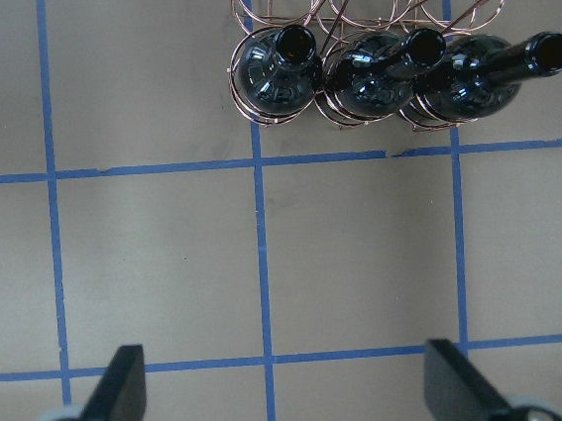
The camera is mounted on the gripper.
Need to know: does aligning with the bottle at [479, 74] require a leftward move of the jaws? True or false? False
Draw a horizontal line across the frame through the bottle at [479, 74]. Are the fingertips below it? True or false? True.
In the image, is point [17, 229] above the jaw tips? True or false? True.
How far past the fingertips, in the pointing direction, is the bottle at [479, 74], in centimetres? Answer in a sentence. In the pointing direction, the distance still to close between the jaws and the bottle at [479, 74] is 22.1 cm.
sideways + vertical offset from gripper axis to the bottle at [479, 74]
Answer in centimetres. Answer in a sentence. In the gripper's frame, pointing the fingers straight at the bottle at [479, 74] calls for a shift of 17.5 cm to the right and 12.6 cm up.
